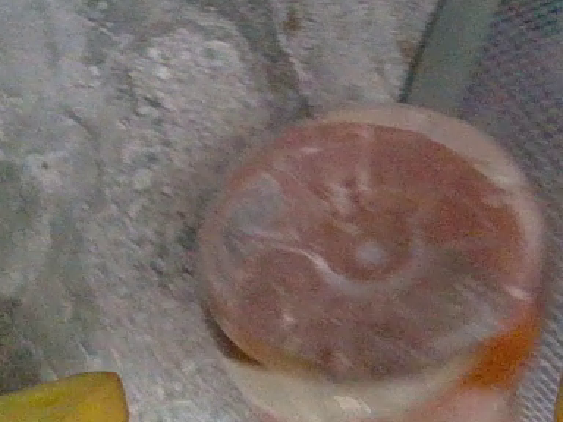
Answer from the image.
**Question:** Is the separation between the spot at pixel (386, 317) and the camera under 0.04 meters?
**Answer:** No.

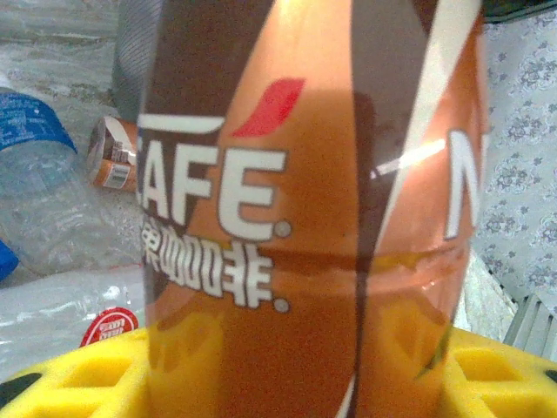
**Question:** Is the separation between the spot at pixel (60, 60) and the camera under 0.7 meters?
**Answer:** Yes.

